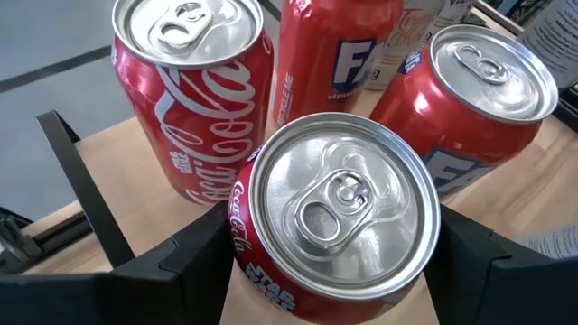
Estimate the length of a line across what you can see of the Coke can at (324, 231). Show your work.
Real size ≈ 6.3 cm
Edges: (267, 297), (403, 141)
Apparent size = √((403 − 267)² + (297 − 141)²) = 207 px
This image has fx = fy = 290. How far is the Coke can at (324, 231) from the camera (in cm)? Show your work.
Distance from the camera = focal length × real size ÷ apparent size = 290 × 6.3 ÷ 207 = 8.8 cm
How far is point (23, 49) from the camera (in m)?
1.50
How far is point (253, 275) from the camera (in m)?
0.09
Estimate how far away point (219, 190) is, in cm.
17.2
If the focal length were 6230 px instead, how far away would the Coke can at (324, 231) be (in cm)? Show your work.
Distance from the camera = focal length × real size ÷ apparent size = 6230 × 6.3 ÷ 207 = 189.6 cm
